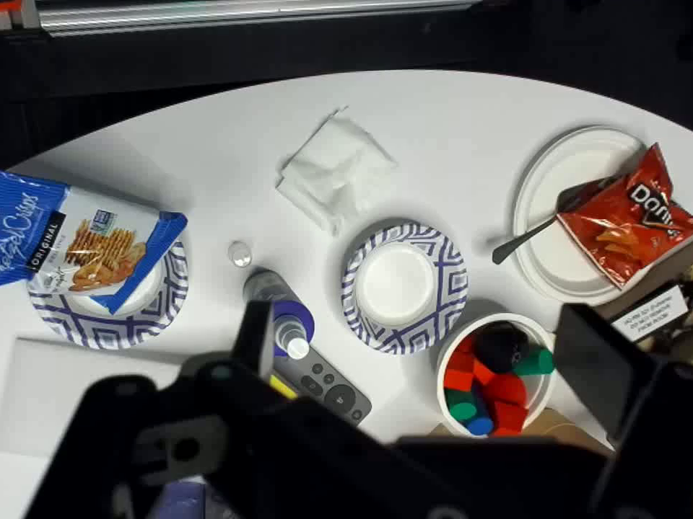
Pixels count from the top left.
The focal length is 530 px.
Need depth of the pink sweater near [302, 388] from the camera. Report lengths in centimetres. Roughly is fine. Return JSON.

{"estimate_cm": null}

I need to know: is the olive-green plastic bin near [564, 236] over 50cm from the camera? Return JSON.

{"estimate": null}

